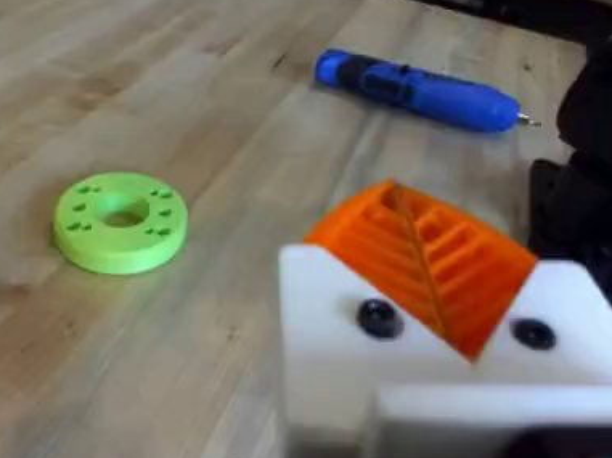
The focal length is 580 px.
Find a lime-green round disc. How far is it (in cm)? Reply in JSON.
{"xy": [121, 211], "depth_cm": 41.9}
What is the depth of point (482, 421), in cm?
8.3
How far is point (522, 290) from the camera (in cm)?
12.5
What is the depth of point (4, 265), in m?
0.37
